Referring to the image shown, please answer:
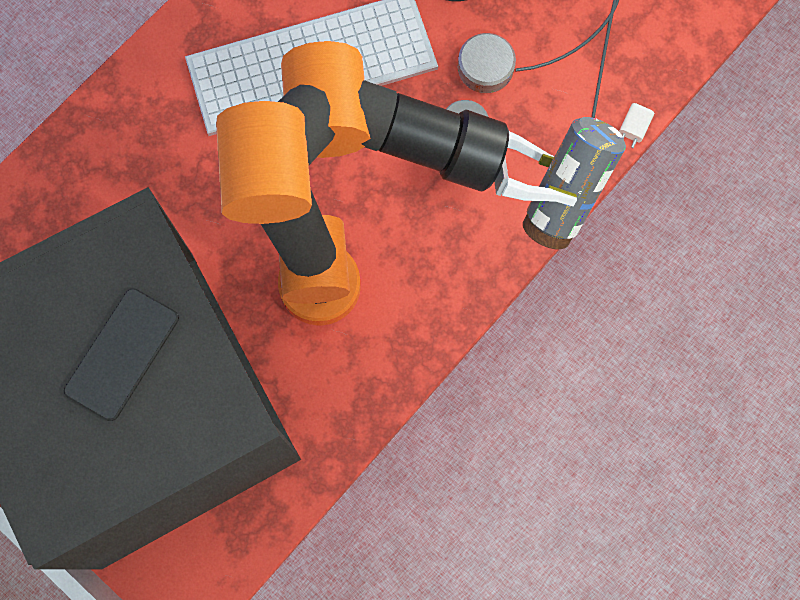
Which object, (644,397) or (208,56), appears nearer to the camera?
(208,56)

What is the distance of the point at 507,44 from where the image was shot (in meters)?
1.637

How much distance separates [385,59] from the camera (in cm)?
165.1

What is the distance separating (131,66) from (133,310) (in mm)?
545

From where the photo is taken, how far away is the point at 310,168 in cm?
162.8

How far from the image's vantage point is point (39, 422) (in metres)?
1.251

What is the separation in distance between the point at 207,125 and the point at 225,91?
59 millimetres

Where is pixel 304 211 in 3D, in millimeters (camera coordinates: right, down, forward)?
(-96, -89, 1104)

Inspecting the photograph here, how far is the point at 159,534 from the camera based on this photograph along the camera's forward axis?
1473mm

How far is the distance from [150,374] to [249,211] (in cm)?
28.3

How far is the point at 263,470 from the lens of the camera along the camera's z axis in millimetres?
1432

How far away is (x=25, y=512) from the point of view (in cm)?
122.7

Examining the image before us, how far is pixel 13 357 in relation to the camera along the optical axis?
1269 mm

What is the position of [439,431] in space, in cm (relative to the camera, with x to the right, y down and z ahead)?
(8.4, 27.8, 233.3)

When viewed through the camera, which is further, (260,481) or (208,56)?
(208,56)

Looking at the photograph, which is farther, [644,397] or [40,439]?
[644,397]

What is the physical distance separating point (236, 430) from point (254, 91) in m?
0.604
